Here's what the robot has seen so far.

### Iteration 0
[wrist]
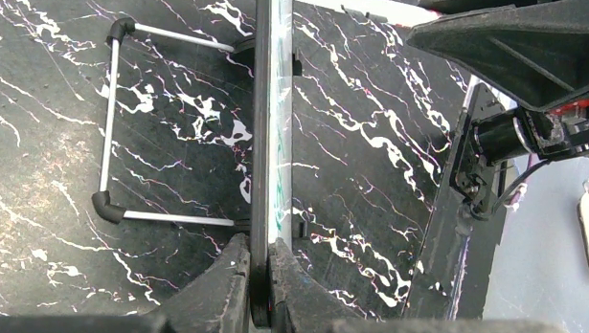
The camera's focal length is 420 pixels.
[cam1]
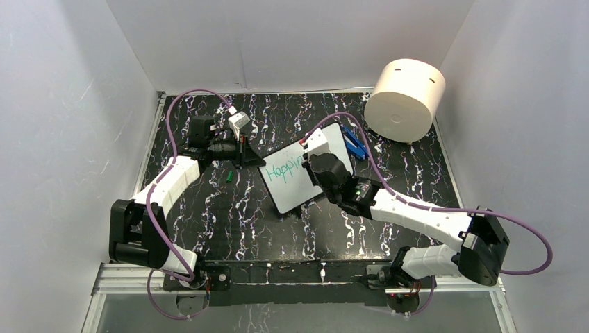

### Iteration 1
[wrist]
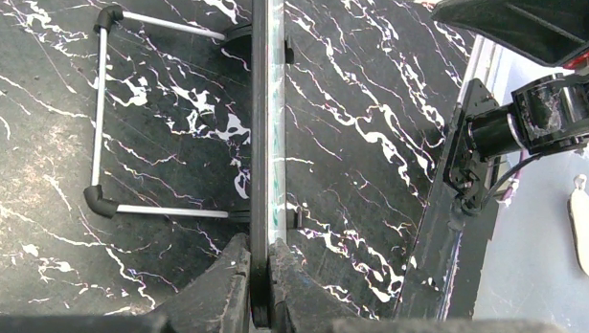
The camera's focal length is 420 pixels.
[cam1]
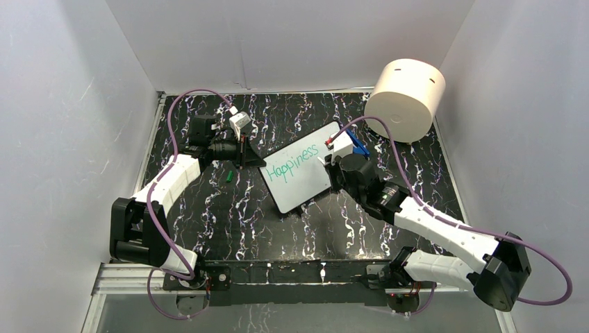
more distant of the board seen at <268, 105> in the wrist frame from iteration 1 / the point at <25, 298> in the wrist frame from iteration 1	the point at <25, 298> in the wrist frame from iteration 1
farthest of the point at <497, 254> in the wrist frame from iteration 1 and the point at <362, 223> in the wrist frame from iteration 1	the point at <497, 254> in the wrist frame from iteration 1
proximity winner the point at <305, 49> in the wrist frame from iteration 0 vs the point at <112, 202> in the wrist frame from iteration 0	the point at <112, 202> in the wrist frame from iteration 0
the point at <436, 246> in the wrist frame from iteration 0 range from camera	477 mm
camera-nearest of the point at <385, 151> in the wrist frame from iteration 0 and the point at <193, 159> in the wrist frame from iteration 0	the point at <193, 159> in the wrist frame from iteration 0
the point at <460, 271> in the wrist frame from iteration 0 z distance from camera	492 mm
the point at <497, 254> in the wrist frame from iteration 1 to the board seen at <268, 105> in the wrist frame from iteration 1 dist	528 mm
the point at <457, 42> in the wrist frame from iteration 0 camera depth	209 mm
